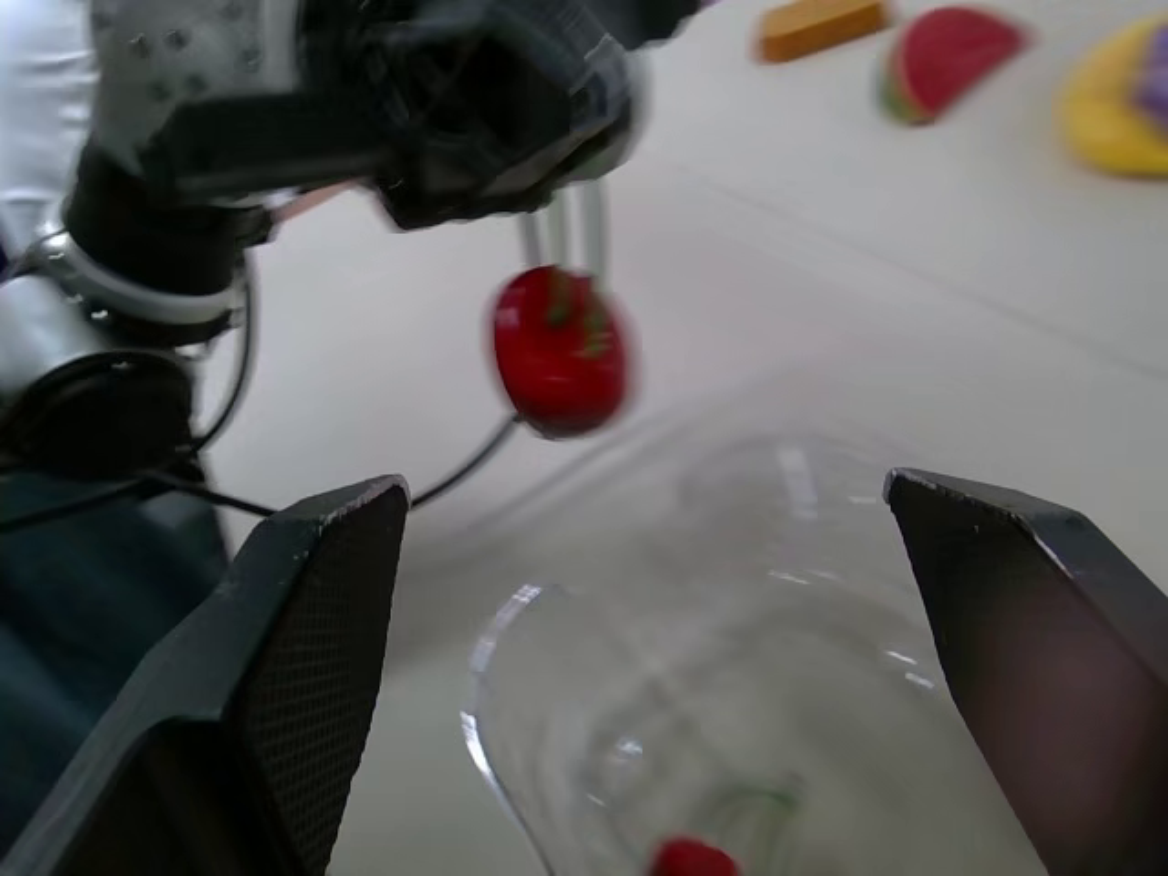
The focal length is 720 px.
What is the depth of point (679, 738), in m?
0.251
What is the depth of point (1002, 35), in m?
0.513
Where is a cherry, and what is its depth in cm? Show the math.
Location: (561, 356)
Edges: (548, 267), (572, 435)
Size in pixels = sqrt((572 - 548)^2 + (435 - 267)^2) = 170 px
Actual size: about 3.0 cm
Distance = focal length * actual size / size in pixels = 720 * 3.0 / 170 = 12.7 cm
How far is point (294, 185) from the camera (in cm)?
14.3
